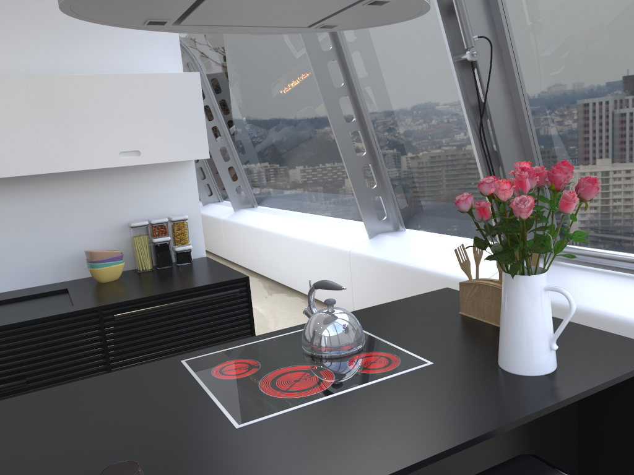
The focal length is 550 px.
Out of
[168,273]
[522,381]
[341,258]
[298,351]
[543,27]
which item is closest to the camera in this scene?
[522,381]

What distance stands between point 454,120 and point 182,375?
8.66ft

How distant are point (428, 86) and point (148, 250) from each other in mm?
2148

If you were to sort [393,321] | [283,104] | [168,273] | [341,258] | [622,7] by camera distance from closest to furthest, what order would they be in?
1. [393,321]
2. [622,7]
3. [168,273]
4. [341,258]
5. [283,104]

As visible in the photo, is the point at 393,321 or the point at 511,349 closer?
the point at 511,349

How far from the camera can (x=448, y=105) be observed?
3.66 m

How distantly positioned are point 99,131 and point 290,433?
2.33 meters

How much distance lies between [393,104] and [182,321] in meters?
2.30

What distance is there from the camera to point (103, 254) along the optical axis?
3174mm

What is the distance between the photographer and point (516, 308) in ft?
5.03

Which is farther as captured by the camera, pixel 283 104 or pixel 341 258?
pixel 283 104

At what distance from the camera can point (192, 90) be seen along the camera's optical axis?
10.8 feet

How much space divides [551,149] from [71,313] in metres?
2.70

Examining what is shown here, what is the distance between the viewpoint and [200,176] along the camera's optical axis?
30.0 ft

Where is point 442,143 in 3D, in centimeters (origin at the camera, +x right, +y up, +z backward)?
(89, 67, -387)

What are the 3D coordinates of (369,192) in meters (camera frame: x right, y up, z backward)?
(0.45, 0.39, -4.68)

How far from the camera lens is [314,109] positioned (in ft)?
17.1

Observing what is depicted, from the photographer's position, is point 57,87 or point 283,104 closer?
point 57,87

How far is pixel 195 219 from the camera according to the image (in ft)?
12.2

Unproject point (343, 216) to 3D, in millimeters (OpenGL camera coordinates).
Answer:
(278, 214, -5677)

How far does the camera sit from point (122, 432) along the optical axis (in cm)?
143

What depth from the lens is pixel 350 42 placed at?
4.27 meters

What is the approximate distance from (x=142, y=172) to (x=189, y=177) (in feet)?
1.00
